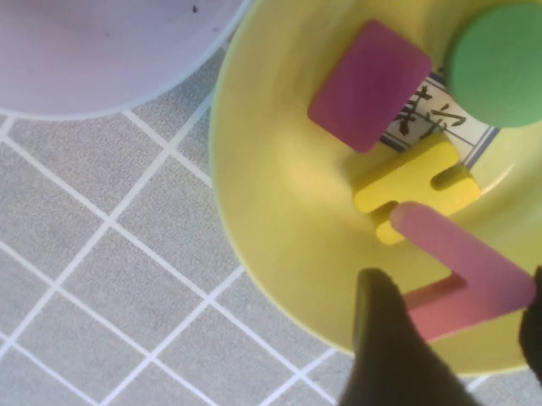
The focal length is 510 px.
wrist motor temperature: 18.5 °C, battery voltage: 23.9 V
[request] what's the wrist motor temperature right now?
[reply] the wrist motor is at 18.5 °c.
[request] Camera distance of the spot at <461, 300>? Report lengths in centimetres. No need to be exact. Reply in plain English.
[reply] It's roughly 12 cm from the lens.
[request] For the spot at <218, 149> and the spot at <197, 320>, whose distance to the camera is larger? Reply in plain English.
[reply] The spot at <197, 320> is the farther one.
[request] Please identify which of the spot at <25, 219> and the spot at <251, 125> is nearest the camera. Reply in plain English.
[reply] The spot at <251, 125> sits closer.
[request] From this vantage point, how far off is the magenta square seen at <370, 85>? Report lengths in centimetres. No need to be exact. Reply in plain English.
[reply] About 15 cm.
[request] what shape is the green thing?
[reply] round, like a disc
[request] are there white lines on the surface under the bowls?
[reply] yes, there are
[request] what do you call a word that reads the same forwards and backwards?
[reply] a palindrome
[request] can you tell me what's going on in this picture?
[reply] a dark gripper is holding a pink piece over a yellow bowl with a few colorful pieces in it, on a gray surface with a grid of white lines.
